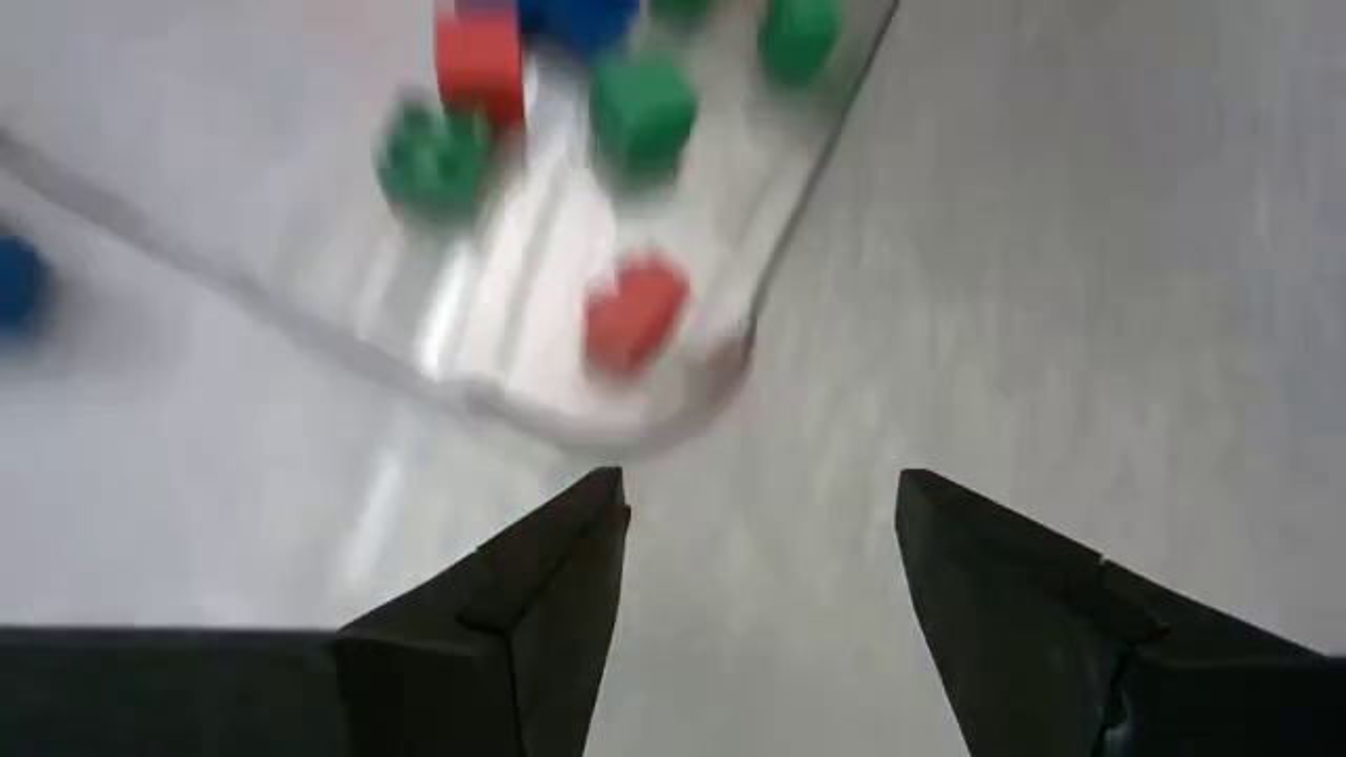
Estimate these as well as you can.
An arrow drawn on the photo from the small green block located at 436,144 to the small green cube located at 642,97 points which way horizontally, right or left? Right.
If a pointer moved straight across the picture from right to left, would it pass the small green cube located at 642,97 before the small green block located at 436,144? Yes.
